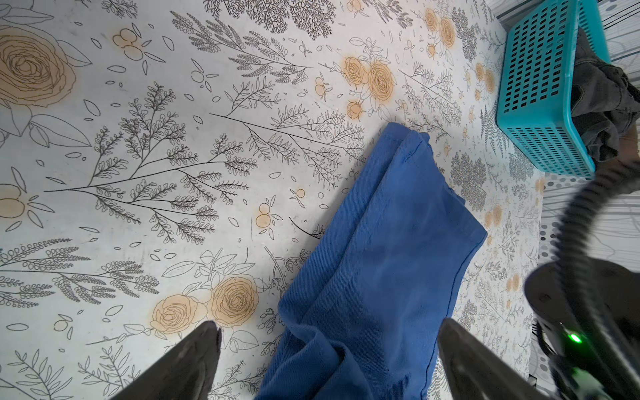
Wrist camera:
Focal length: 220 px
Q1. Could you work out the distance between the surface at (310, 21) and the surface at (85, 43)?
A1. approximately 6.6 inches

Q2. Checking: how far is the surface at (152, 323) from my camera right now?
A2. approximately 6.1 inches

Q3. Depth to the surface at (236, 100), please.
A3. approximately 7.0 inches

Q4. Give me the direct distance from the surface at (209, 121) to the surface at (152, 323).
A4. approximately 5.5 inches

